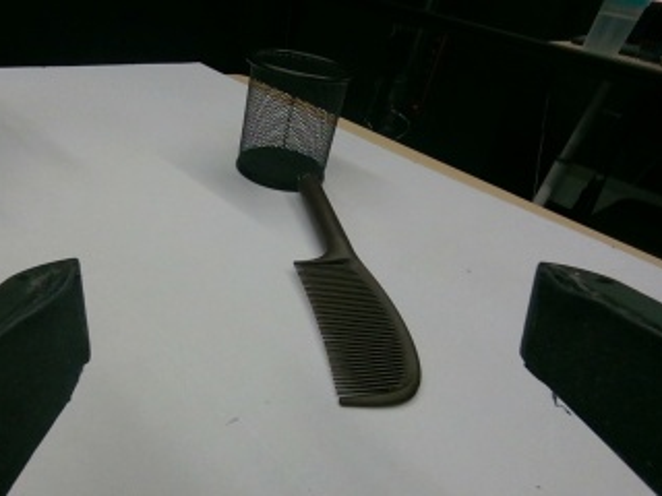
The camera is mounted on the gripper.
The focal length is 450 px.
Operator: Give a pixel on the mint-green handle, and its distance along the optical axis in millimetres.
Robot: not visible
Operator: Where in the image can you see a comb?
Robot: column 356, row 311
